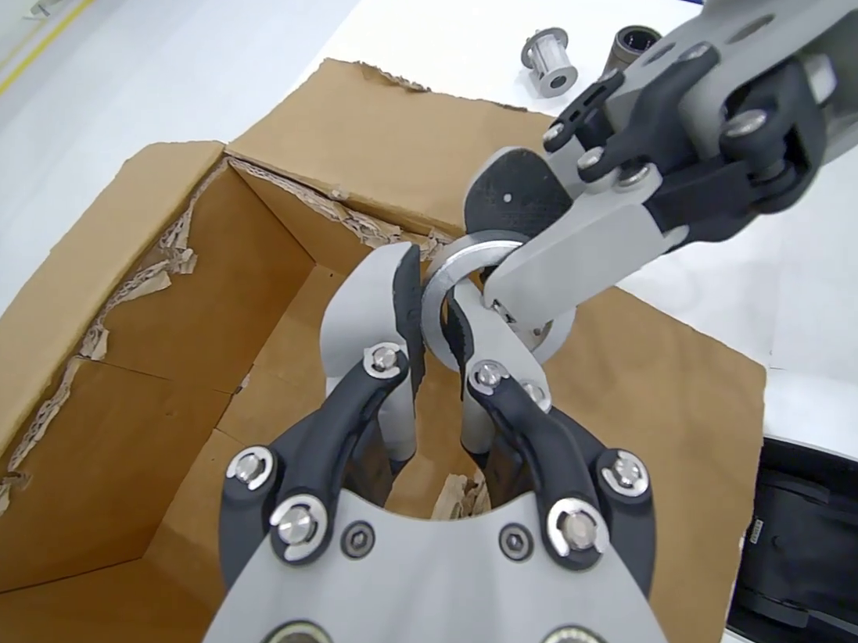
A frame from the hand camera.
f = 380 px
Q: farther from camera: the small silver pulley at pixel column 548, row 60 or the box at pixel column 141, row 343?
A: The small silver pulley is further away.
